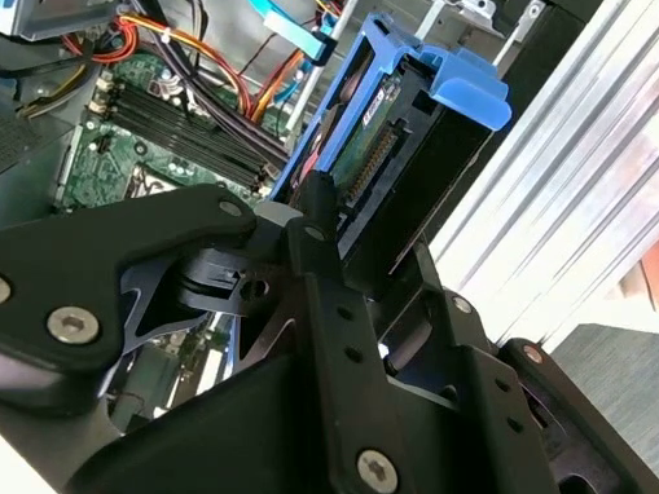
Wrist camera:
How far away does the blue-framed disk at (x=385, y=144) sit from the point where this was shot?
133 mm
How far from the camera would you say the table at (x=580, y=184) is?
469 mm
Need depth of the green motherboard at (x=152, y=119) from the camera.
422 mm
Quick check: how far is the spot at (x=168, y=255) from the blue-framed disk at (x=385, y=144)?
66 mm
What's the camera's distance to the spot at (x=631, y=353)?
1618 mm
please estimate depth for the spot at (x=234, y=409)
71 mm
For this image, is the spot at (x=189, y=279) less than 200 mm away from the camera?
yes
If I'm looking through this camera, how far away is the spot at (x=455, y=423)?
88 mm
